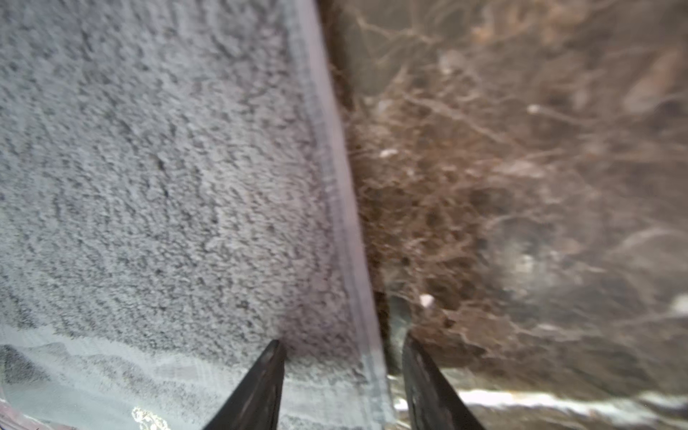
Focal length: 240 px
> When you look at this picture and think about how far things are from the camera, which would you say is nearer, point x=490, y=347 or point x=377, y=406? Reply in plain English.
When point x=490, y=347 and point x=377, y=406 are compared by distance to the camera, the closer is point x=490, y=347.
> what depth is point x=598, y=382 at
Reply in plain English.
From the viewpoint of this photo, point x=598, y=382 is 7.7 cm away.
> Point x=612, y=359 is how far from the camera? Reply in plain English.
From where the picture was taken, point x=612, y=359 is about 7.3 cm away.
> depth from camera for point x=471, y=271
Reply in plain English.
From the viewpoint of this photo, point x=471, y=271 is 7.8 cm away.
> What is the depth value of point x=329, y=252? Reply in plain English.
The camera sees point x=329, y=252 at a depth of 8.9 cm.
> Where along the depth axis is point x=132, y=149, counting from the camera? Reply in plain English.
The distance from the camera to point x=132, y=149 is 8.2 cm.
